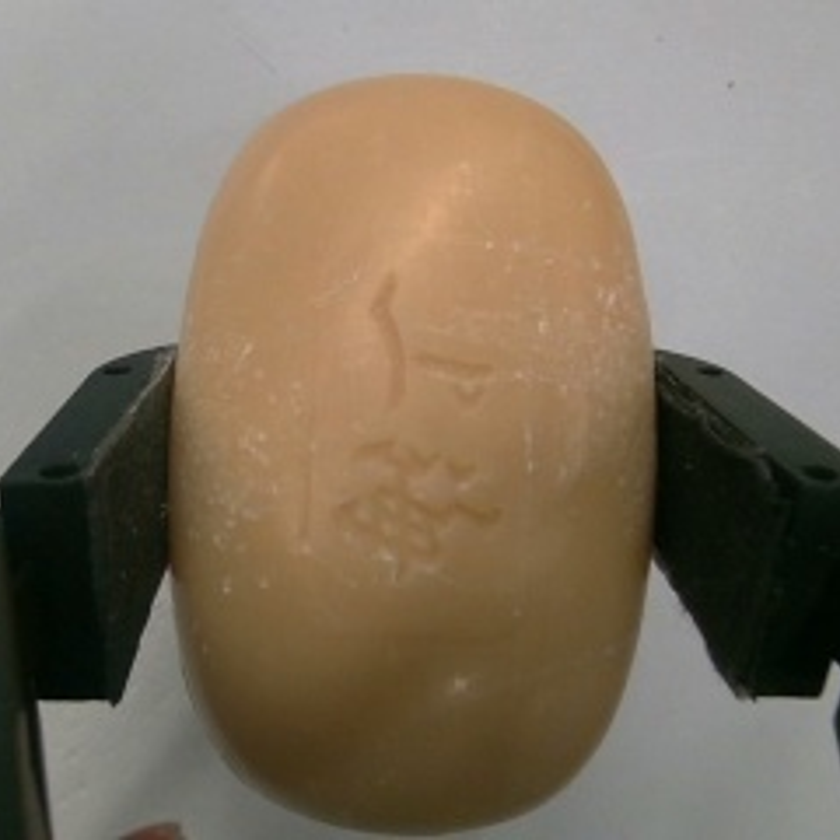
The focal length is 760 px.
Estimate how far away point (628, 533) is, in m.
0.086
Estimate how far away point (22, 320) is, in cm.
15.8
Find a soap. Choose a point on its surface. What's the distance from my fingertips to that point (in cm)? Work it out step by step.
Where the fingertips would meet: pixel (390, 387), depth ≈ 10.8 cm
Soap: pixel (414, 393), depth ≈ 7.7 cm
Ahead = object depth − fingertip depth = 7.7 − 10.8 = -3.1 cm
Right of the fingertips ≈ 0.1 cm
Down from the fingertips ≈ 0.2 cm
Distance = √(ahead² + right² + down²) = √((-3.1)² + 0.1² + 0.2²) = 3.1 cm
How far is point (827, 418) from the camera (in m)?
0.161
